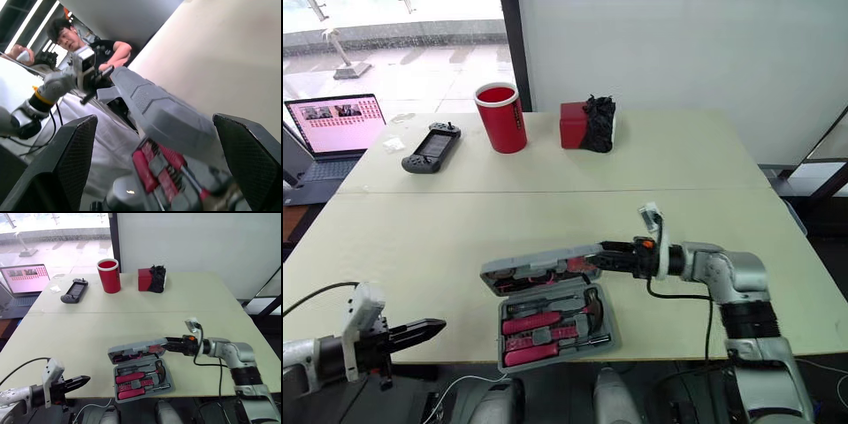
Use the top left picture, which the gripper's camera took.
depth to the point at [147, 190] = 24.4 cm
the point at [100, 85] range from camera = 39.9 cm
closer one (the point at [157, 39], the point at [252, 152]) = the point at [252, 152]
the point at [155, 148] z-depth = 28.9 cm
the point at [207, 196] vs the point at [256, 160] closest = the point at [256, 160]
